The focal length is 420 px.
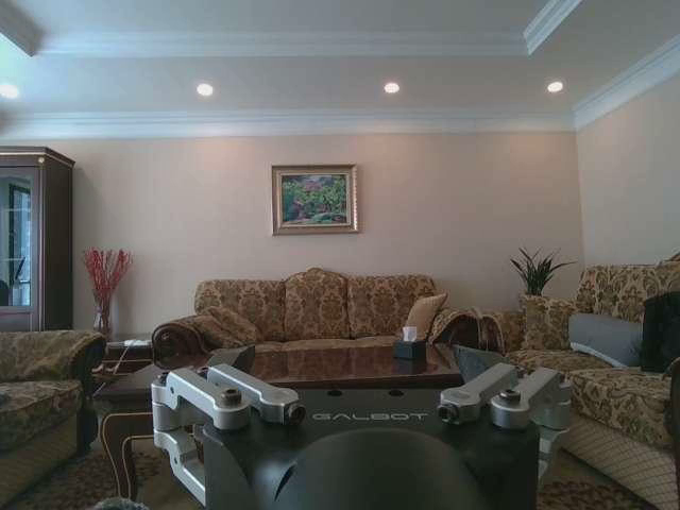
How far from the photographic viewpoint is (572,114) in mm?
4103

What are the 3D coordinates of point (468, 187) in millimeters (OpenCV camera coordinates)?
(1291, -686, 4011)

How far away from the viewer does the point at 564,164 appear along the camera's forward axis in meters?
4.084

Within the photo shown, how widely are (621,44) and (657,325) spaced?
2273 millimetres

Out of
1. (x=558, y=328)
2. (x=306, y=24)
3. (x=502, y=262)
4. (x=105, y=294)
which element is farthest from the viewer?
(x=502, y=262)

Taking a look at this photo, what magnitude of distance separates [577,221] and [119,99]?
4.388 metres

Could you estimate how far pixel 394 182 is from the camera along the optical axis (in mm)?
3977

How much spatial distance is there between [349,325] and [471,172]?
1911mm

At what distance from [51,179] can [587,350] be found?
13.521ft

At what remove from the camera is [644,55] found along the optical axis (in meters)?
3.151

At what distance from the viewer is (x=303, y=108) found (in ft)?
12.796

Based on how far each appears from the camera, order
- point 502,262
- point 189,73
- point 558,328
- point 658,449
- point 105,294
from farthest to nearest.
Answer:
point 502,262 → point 105,294 → point 189,73 → point 558,328 → point 658,449

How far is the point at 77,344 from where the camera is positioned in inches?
89.57

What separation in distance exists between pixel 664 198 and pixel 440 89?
6.357ft

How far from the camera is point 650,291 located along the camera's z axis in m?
2.244

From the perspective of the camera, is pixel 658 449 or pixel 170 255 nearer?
pixel 658 449

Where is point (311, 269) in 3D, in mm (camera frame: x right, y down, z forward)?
(-204, 99, 3788)

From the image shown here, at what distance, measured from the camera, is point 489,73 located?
3354 mm

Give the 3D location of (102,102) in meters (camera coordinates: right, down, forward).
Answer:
(-2.041, -1.375, 3.632)

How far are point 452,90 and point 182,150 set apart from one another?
2.516 meters

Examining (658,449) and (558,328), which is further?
(558,328)

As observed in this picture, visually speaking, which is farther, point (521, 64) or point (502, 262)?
point (502, 262)

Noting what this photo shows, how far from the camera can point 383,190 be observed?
156.12 inches
